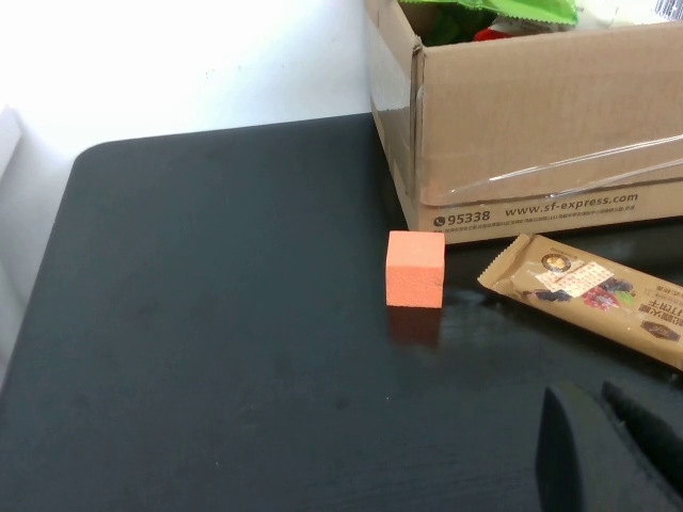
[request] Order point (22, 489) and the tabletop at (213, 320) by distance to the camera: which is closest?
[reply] Point (22, 489).
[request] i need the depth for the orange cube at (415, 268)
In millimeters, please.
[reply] 390mm.
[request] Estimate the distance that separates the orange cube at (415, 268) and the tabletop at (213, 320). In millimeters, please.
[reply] 132mm.
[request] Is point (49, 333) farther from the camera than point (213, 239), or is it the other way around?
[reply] Point (213, 239).
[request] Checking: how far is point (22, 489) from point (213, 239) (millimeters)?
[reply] 208mm.
